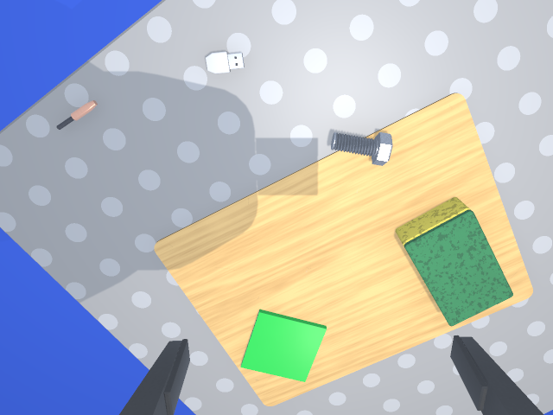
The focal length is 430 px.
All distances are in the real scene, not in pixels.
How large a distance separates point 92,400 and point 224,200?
55.83 inches

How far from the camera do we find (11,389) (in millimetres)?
1496

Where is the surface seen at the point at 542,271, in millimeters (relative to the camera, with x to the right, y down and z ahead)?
(273, 66, 424)

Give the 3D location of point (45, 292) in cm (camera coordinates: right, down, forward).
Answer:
(-70.7, 26.2, 135.8)

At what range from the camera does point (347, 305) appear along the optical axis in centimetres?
43.9

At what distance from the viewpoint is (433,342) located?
457 millimetres

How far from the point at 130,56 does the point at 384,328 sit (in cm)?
35.6

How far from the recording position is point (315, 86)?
14.36 inches

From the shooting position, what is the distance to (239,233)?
41.2 centimetres

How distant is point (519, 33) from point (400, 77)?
0.10m

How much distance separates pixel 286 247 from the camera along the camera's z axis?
41.7 cm

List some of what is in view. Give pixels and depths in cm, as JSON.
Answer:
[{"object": "tile", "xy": [282, 346], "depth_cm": 45.2}, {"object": "plug", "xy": [224, 61], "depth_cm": 35.2}, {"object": "sponge", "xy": [454, 260], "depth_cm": 37.4}, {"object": "bolt", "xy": [365, 146], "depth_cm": 36.1}]

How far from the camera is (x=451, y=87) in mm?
362

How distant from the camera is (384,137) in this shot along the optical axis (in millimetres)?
359

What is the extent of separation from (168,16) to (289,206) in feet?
0.62
